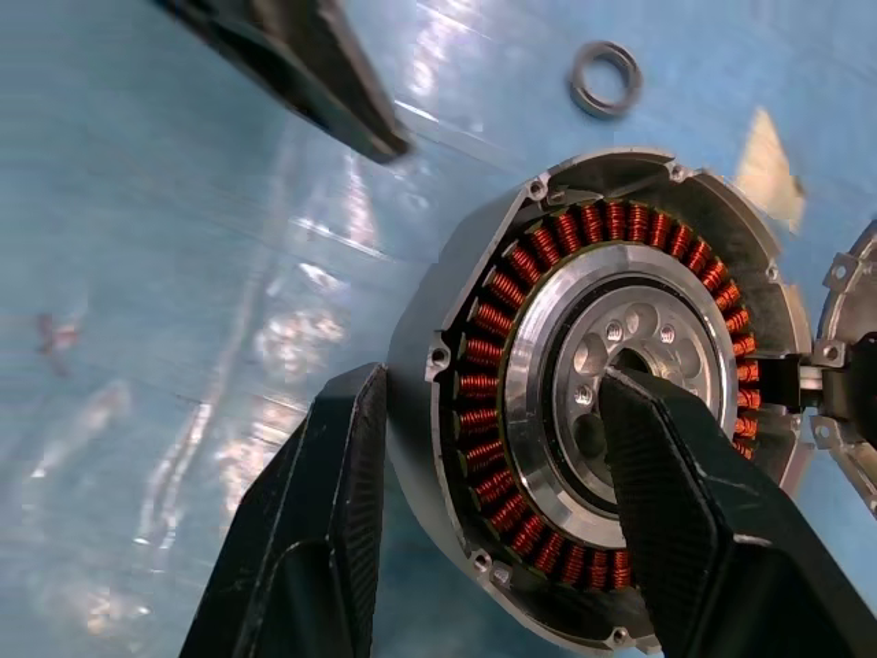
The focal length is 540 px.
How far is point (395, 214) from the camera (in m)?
0.13
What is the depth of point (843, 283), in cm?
11.0
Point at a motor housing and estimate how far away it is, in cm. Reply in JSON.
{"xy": [474, 295], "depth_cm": 10.0}
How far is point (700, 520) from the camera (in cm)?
6.3
